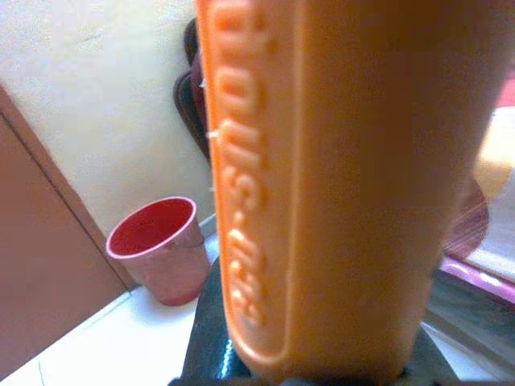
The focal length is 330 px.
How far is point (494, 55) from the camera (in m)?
0.044
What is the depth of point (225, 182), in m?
0.061
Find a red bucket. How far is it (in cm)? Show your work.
Position in the image: (162, 264)
Endpoints: (138, 280), (195, 219)
Apparent span = √((195 − 138)² + (280 − 219)²) = 83 px
Real span ≈ 26.6 cm
Depth = focal length × real span ÷ apparent span = 330 × 26.6 ÷ 83 = 105.8 cm
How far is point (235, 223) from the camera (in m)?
0.063
